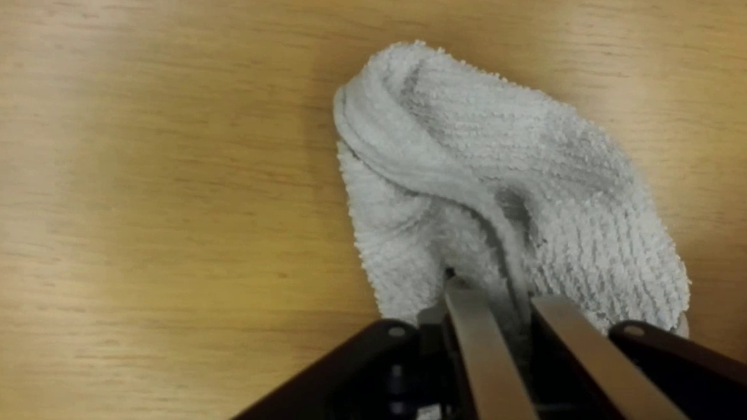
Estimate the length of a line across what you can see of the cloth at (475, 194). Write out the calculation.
Physical span ≈ 9.5 cm
Edge pixels: (348, 204), (643, 181)
Apparent span = √((643 - 348)² + (204 - 181)²) = 296 px
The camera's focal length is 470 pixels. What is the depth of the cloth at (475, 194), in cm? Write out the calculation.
Depth = focal length · physical span / apparent span = 470 · 9.5 / 296 = 15.1 cm
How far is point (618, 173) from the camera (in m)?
0.147
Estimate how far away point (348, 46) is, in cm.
17.4
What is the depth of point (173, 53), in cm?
16.9
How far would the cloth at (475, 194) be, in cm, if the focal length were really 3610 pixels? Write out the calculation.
Depth = focal length · physical span / apparent span = 3610 · 9.5 / 296 = 115.9 cm
